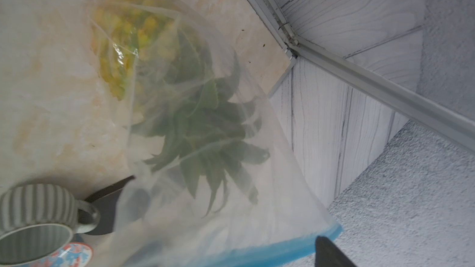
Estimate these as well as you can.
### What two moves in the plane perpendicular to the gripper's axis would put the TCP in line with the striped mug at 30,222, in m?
left by 0.257 meters, down by 0.128 meters

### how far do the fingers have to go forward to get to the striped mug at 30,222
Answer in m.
0.118 meters

